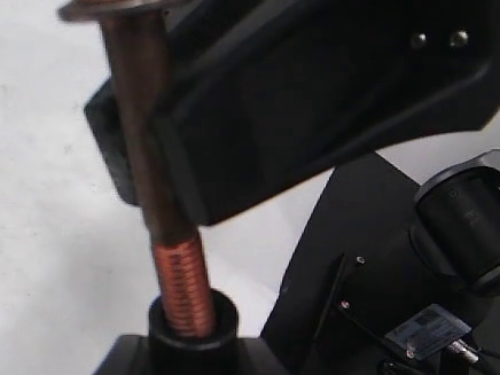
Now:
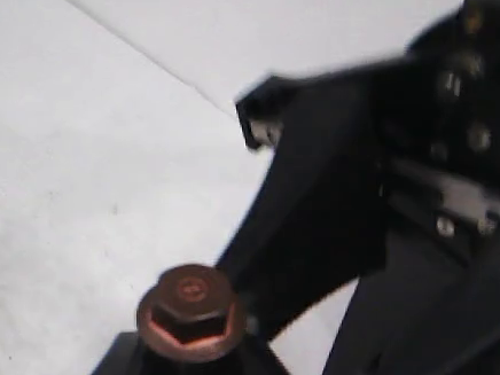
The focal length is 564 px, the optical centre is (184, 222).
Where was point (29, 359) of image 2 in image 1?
out of view
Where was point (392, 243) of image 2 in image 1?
moved
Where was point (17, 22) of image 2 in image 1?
out of view
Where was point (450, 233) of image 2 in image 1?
moved
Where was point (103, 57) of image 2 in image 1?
out of view
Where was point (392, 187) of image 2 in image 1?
moved
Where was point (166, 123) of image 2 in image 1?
hidden
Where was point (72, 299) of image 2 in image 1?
[30, 196]
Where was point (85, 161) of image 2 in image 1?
[41, 54]
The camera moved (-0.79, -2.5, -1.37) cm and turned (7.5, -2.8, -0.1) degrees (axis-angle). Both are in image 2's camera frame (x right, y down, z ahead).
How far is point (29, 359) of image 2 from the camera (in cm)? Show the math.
Same point in image 1: out of view, so can't triangulate
Depth by eye ≈ 40.6 cm
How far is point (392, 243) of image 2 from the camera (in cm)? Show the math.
Same point in image 1: it moved, so can't triangulate
Depth by eye ≈ 16.3 cm
